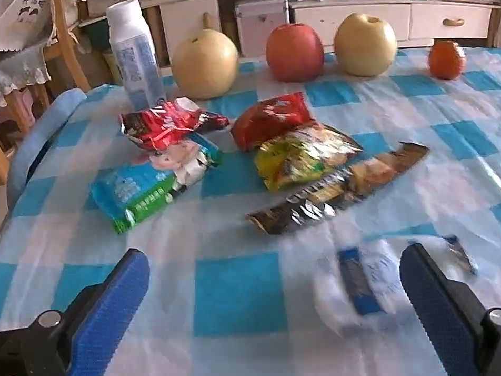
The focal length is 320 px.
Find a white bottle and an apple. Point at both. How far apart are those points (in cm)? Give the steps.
White bottle: at (133, 54), depth ≈ 32.2 cm
Apple: at (294, 51), depth ≈ 35.9 cm
Difference across the image ≈ 18.0 cm
Depth difference = 35.9 − 32.2 = 3.7 cm
Distance = √(difference across the image² + depth difference²) = √(18.0² + 3.7²) = 18.4 cm
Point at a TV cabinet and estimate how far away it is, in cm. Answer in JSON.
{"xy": [331, 6], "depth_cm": 125.2}
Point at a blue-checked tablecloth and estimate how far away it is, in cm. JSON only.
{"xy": [237, 296], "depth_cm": 18.3}
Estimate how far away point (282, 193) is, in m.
0.246
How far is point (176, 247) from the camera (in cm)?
21.5
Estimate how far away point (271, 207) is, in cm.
22.0
